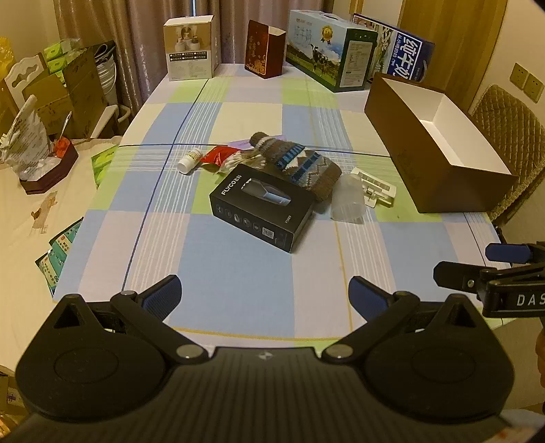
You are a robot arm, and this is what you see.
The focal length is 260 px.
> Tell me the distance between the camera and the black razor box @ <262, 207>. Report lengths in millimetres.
328
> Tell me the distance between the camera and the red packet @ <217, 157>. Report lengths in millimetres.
412
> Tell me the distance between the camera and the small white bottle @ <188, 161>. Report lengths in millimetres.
408
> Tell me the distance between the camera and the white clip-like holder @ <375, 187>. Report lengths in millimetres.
387
